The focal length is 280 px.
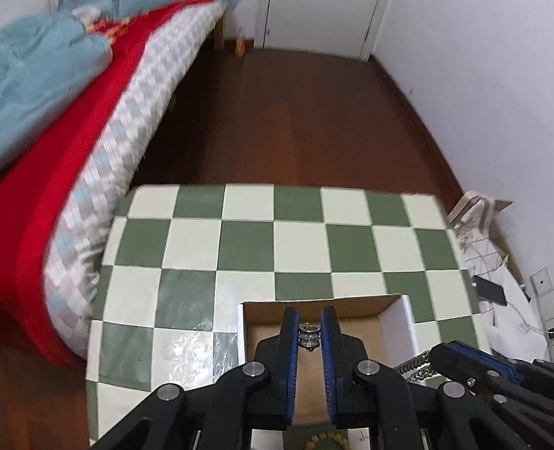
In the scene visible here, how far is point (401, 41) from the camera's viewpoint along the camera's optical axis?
4.625 ft

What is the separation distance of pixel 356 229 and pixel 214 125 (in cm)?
101.3

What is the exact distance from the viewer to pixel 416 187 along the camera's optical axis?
1114 millimetres

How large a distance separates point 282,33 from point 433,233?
6.526 ft

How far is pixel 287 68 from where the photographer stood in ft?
5.34

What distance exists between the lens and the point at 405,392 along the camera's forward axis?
0.191ft

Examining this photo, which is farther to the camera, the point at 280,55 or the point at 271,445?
the point at 280,55

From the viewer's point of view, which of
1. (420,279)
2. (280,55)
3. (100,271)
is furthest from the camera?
(280,55)

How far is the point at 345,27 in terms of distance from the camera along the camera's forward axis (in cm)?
167.5

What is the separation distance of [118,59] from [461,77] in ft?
4.45

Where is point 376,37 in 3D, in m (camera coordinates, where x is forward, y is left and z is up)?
(1.727, -0.735, 1.511)

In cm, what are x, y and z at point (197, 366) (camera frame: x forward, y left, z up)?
(27.4, 9.4, -15.6)

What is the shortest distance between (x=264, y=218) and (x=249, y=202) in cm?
3.6

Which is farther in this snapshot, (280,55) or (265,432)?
(280,55)

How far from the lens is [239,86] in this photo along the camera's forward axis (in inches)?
56.27

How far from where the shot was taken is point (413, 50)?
129.9cm

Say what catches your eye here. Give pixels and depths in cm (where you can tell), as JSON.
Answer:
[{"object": "open cardboard box", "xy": [389, 303], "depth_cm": 29.0}, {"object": "chain", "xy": [414, 367]}, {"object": "silver beaded bracelet", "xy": [310, 336]}, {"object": "bed", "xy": [80, 139], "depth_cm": 41.1}, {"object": "green-and-white checkered table", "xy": [197, 247], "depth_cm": 35.9}]

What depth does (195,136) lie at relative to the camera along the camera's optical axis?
1.15 meters
